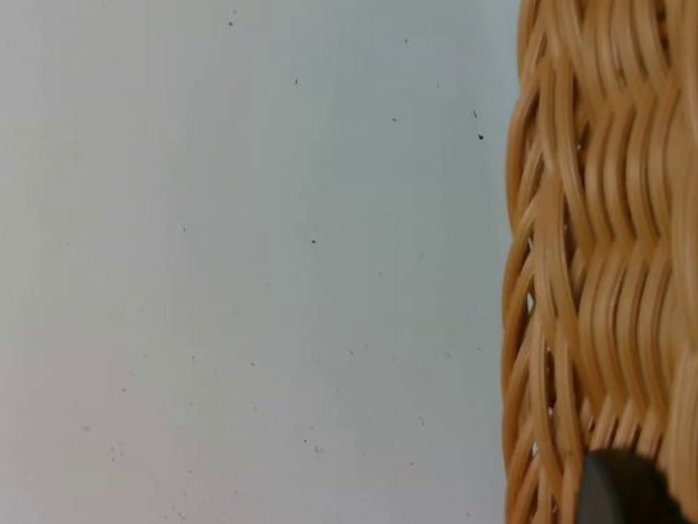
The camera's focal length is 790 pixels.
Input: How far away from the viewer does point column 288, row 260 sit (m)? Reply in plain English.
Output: Point column 288, row 260 lies at roughly 0.313 meters from the camera.
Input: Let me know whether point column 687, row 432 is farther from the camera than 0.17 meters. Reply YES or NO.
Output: NO
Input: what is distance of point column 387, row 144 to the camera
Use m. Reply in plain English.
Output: Along the camera's viewing axis, point column 387, row 144 is 0.337 meters out.
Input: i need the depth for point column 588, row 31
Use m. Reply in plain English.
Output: Point column 588, row 31 sits 0.138 meters from the camera.
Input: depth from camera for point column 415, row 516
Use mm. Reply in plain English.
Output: The distance from the camera to point column 415, row 516 is 321 millimeters.
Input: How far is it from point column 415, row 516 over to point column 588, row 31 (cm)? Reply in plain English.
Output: The estimated distance from point column 588, row 31 to point column 415, row 516 is 23.3 centimeters.
